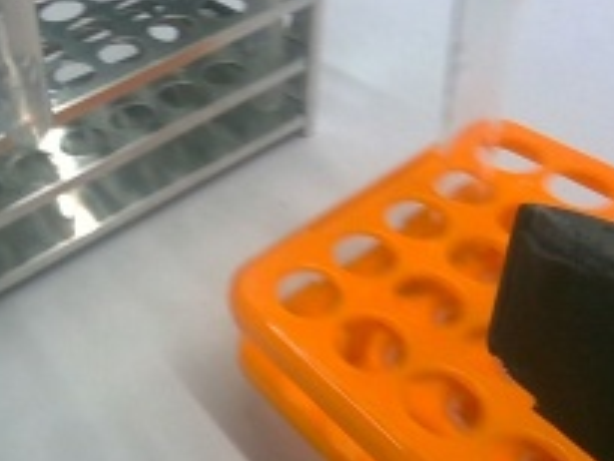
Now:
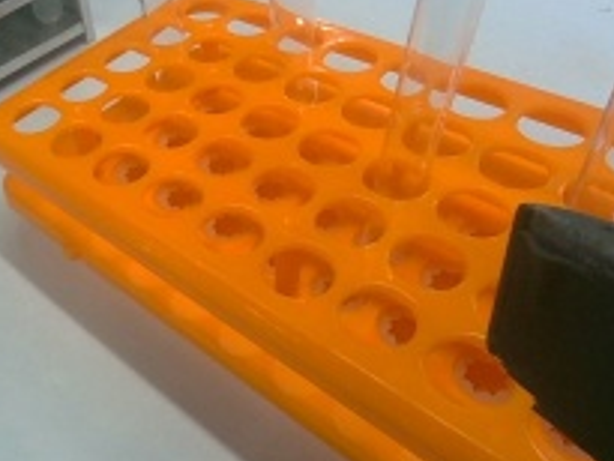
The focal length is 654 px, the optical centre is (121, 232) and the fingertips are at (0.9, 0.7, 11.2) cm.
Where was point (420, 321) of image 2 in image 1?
out of view
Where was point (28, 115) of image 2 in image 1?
[288, 278]
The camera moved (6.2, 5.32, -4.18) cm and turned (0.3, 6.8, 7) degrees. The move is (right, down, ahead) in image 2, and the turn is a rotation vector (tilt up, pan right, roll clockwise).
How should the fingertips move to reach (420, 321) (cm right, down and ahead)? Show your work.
Match in image 1: out of view, so can't triangulate
Depth by eye ≈ 15.0 cm
Right of the camera = (x - centre x) × depth / focal length = (420 - 121) × 15.0 / 654 = 6.9 cm
Down from the camera = (y - centre y) × depth / focal length = (321 - 232) × 15.0 / 654 = 2.0 cm
Offset = (right, down, depth) - fingertips = (6.9, 2.0, 15.0) - (0.9, 0.7, 11.2) = (6.0, 1.3, 3.8) cm
If I closed now, would that point be between the fingertips? no
